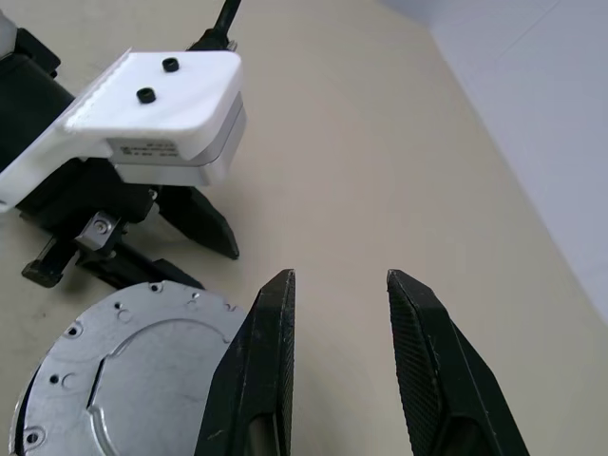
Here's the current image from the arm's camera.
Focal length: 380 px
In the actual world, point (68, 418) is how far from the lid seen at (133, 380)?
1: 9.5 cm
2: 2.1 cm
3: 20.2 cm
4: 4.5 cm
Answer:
2
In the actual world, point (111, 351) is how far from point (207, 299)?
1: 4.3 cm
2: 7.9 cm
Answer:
1
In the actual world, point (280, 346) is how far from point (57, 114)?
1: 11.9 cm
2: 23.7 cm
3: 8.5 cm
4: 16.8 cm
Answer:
1
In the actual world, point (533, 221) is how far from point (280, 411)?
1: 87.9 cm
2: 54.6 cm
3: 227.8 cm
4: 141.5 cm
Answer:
2
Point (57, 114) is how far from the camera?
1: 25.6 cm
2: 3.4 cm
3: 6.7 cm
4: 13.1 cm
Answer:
4
